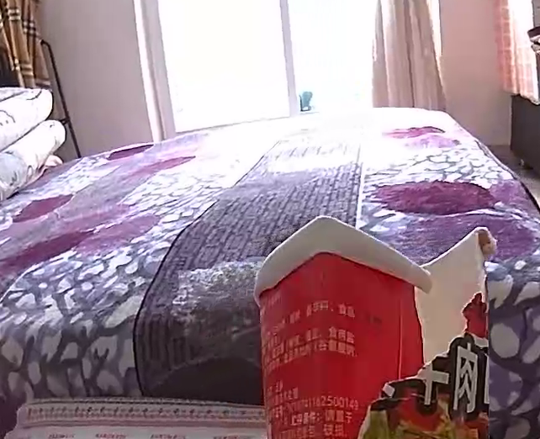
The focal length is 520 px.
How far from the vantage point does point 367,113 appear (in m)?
1.75

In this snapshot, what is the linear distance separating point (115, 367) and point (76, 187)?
39.96 inches

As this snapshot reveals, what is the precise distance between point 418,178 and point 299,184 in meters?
0.21

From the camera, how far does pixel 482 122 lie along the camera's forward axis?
233.8 centimetres

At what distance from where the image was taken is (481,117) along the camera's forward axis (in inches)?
91.71

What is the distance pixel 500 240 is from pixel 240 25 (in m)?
2.22

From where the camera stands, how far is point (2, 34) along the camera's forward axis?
7.185 feet

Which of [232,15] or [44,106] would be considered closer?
[44,106]

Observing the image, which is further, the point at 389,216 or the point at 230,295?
the point at 389,216

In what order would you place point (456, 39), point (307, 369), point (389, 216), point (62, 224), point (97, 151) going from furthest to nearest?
point (97, 151), point (456, 39), point (62, 224), point (389, 216), point (307, 369)

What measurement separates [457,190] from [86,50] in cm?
235.3

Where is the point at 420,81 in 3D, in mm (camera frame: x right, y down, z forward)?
(650, -654, 2271)

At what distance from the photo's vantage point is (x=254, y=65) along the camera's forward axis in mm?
2570

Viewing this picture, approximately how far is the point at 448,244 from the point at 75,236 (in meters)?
0.68

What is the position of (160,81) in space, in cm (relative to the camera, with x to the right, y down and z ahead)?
(-58.9, -73.3, 263.0)

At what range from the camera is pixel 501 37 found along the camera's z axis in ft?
7.03

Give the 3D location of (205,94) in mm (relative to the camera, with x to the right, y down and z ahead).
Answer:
(-350, -658, 2661)

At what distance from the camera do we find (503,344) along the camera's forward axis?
479mm

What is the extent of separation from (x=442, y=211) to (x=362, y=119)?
3.220 feet

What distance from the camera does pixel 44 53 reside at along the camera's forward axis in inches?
98.44

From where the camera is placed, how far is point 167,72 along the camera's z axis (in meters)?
2.63

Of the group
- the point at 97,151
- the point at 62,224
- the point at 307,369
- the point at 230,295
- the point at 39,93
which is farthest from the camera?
the point at 97,151

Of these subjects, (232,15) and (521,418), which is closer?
(521,418)
